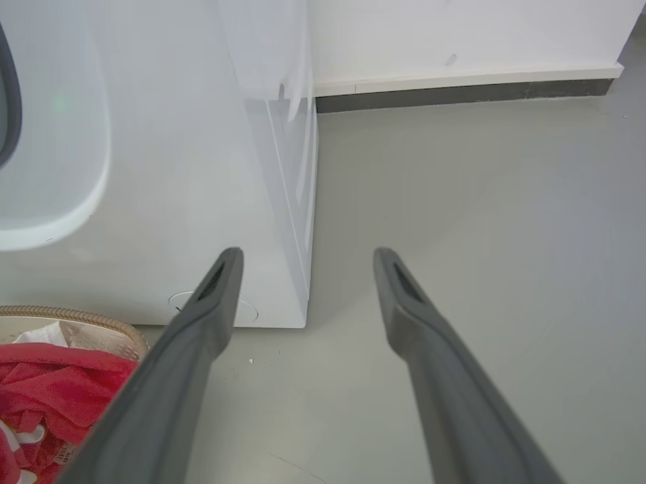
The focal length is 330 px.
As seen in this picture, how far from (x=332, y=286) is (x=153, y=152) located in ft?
1.23

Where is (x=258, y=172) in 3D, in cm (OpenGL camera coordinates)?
(-4.9, 5.3, -24.8)

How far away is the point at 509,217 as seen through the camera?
60.3cm

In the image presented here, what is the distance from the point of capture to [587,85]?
2.532 ft

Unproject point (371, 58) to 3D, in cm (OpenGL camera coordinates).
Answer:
(11.0, 41.8, -75.3)

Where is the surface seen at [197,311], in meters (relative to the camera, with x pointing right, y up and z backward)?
(-0.032, -0.018, -0.083)

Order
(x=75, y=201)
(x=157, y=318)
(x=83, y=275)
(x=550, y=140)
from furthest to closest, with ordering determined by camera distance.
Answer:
(x=550, y=140) > (x=157, y=318) > (x=83, y=275) > (x=75, y=201)

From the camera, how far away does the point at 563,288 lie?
0.51m

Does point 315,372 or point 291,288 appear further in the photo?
point 315,372

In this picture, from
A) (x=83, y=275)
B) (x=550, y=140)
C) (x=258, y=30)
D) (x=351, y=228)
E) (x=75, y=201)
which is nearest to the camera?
(x=258, y=30)

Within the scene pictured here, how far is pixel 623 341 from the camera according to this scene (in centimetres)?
45.7

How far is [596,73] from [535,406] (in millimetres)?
749

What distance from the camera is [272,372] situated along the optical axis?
1.548ft

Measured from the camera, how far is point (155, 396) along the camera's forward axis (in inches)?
2.48

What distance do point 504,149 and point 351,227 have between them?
0.38 meters

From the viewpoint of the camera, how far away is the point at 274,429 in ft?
1.40

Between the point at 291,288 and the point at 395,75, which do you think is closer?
the point at 291,288

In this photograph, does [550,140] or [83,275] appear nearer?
[83,275]

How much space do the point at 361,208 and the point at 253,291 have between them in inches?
13.00

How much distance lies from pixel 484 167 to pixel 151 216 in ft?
2.09

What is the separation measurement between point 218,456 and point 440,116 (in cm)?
81.1

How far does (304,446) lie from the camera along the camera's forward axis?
412 mm

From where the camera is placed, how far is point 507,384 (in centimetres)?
43.7
